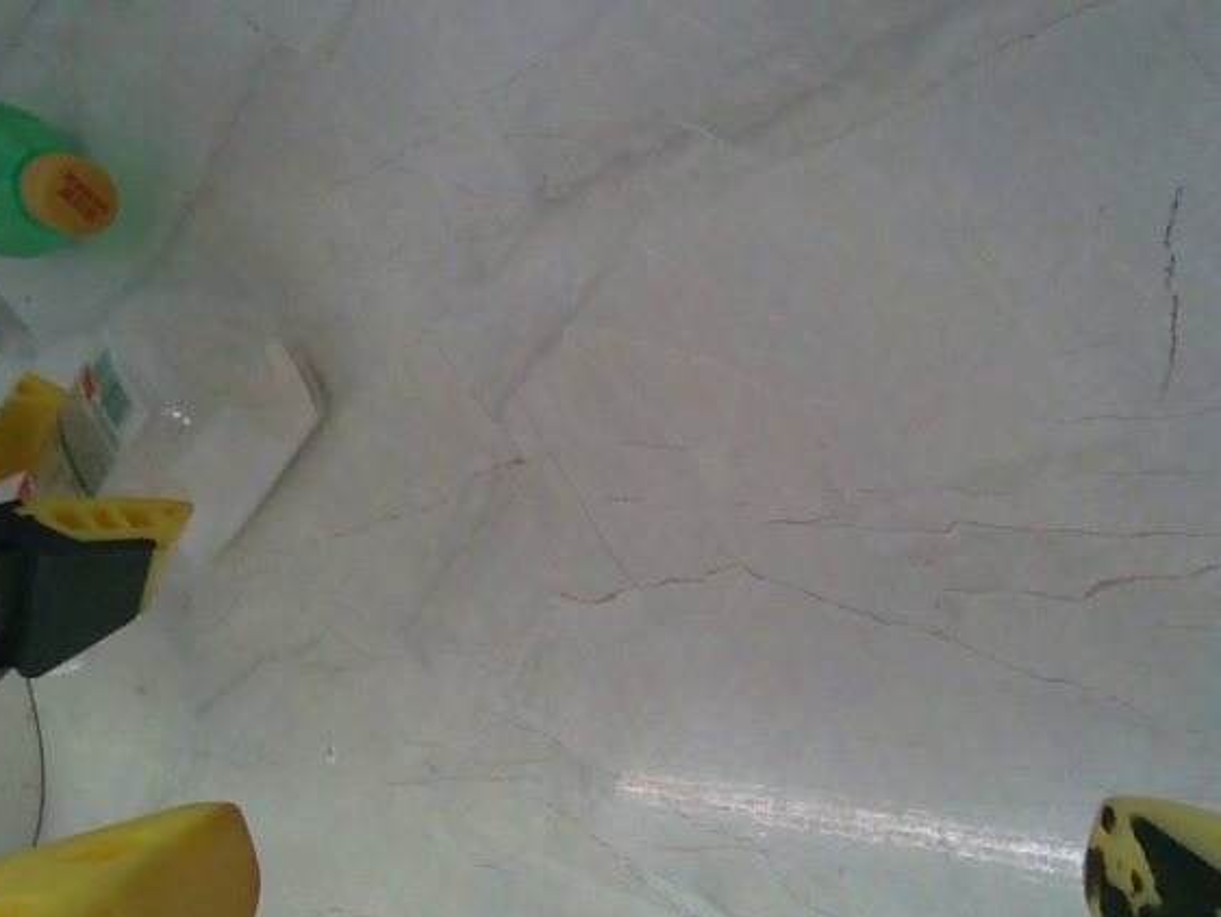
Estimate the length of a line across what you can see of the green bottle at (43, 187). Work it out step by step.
Real size ≈ 5.2 cm
Endpoints: (43, 122), (43, 253)
Size in the image = 253 − 122 = 131 px
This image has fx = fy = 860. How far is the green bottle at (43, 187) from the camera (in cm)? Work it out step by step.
Distance = focal length × real size / size in the image = 860 × 5.2 / 131 = 34.1 cm
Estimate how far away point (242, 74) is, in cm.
32.3
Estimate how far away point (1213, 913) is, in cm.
7.3
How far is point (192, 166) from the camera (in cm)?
34.5
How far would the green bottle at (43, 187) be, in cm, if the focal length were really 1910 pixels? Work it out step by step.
Distance = focal length × real size / size in the image = 1910 × 5.2 / 131 = 75.8 cm
